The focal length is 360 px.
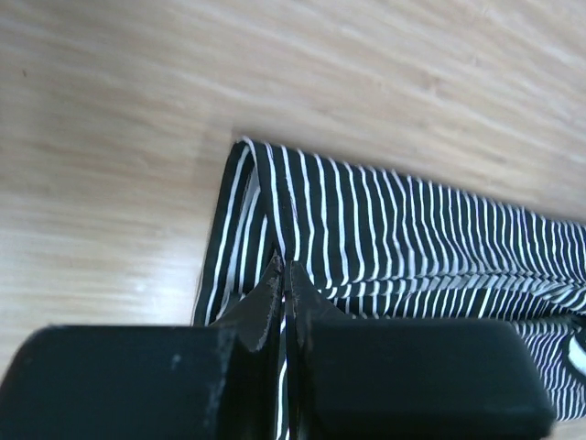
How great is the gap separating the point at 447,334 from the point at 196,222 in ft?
0.588

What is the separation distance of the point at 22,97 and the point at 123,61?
46 mm

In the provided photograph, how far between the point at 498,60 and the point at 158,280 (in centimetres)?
26.5

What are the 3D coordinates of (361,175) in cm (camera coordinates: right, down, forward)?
(4.2, -2.9, 22.5)

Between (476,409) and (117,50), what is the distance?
0.629 feet

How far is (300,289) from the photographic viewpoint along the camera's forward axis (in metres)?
0.107

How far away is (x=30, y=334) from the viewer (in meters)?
0.183

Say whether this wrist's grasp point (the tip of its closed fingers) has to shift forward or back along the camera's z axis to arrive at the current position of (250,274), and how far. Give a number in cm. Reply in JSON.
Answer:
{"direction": "forward", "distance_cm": 6.3}

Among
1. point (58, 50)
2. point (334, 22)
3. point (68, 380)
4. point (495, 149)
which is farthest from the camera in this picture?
point (495, 149)

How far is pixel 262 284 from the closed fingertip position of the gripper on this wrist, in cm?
3.8

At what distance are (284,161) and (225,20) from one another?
0.250 ft

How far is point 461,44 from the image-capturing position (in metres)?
0.232

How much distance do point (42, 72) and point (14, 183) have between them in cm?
5.2

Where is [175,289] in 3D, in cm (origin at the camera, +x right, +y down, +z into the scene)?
(-6.8, 3.8, 20.5)

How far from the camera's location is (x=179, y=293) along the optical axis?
0.206m

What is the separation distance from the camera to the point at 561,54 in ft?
0.873

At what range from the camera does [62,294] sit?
7.22 inches

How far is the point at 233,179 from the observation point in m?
0.198

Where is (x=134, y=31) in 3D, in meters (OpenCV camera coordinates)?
(-0.074, -0.088, 0.165)

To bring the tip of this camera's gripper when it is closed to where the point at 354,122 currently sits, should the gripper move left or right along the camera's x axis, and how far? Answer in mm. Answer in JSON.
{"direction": "right", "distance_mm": 40}

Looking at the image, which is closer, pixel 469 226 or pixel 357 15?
pixel 357 15

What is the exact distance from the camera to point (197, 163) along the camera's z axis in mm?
191

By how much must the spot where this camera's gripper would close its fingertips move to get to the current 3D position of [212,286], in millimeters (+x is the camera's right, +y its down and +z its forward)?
(-44, 19, 60)

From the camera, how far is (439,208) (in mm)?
255

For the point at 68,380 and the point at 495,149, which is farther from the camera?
the point at 495,149

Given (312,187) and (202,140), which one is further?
(312,187)

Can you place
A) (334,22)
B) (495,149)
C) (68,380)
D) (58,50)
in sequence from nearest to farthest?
(68,380) < (58,50) < (334,22) < (495,149)
